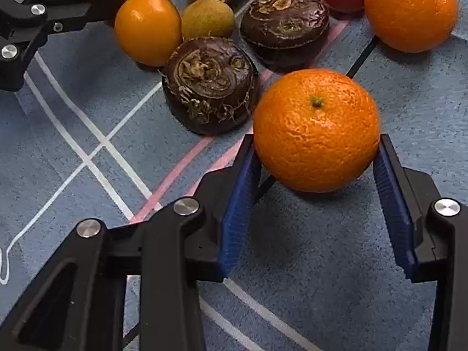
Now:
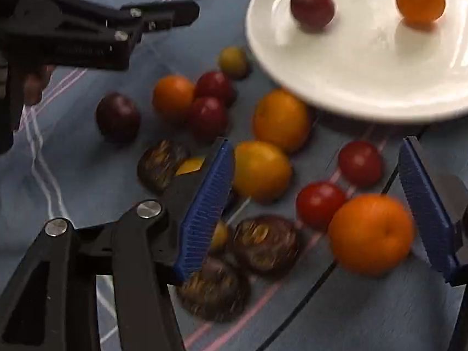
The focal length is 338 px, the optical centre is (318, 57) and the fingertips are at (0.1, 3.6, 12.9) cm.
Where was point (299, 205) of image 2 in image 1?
out of view
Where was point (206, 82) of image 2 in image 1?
out of view
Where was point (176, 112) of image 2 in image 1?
out of view
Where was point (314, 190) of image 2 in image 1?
out of view
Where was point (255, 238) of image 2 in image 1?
[276, 8]
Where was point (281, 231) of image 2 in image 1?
[306, 1]
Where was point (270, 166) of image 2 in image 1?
out of view
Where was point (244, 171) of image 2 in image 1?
out of view
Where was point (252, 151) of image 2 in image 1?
out of view
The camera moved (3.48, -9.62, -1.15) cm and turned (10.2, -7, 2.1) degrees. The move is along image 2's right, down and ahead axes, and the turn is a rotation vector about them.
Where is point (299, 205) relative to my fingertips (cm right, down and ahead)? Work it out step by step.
In image 1: out of view, so can't triangulate
Estimated depth: about 18.5 cm
Right of the camera: about -1.1 cm
Down from the camera: about 8.6 cm
Offset = (right, down, depth) - fingertips = (-1.1, 8.6, 18.5) - (0.1, 3.6, 12.9) = (-1.2, 5.0, 5.6) cm
Is that point where the fingertips would close? no
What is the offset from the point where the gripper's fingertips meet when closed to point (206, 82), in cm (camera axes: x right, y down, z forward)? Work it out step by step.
In image 1: out of view, so can't triangulate
Estimated depth: about 25.6 cm
Right of the camera: about -8.9 cm
Down from the camera: about 2.0 cm
Offset = (right, down, depth) - fingertips = (-8.9, 2.0, 25.6) - (0.1, 3.6, 12.9) = (-9.0, -1.6, 12.7) cm
Is that point where the fingertips would close? no
